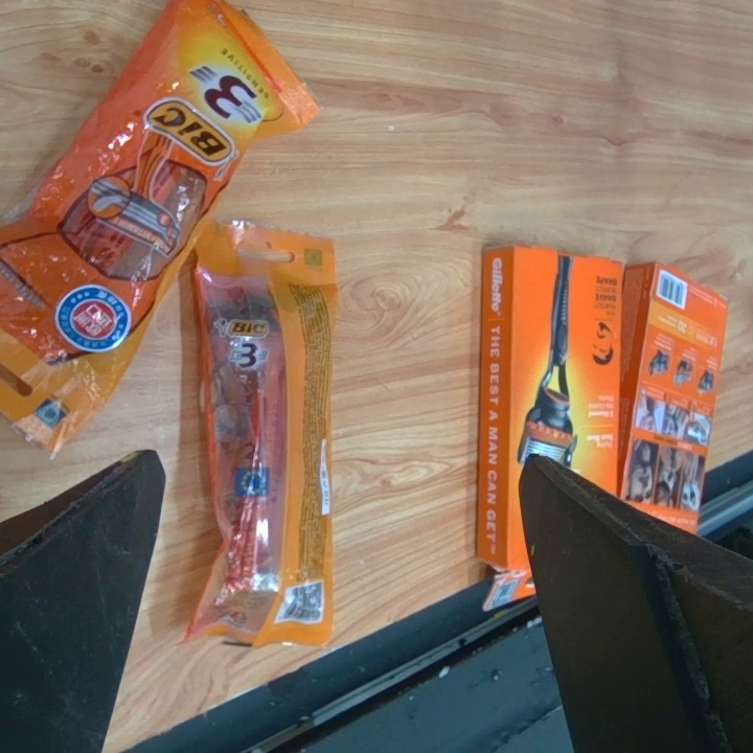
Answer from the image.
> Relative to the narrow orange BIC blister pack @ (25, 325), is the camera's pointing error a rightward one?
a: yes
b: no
a
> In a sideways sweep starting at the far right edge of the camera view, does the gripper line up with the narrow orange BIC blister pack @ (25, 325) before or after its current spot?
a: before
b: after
b
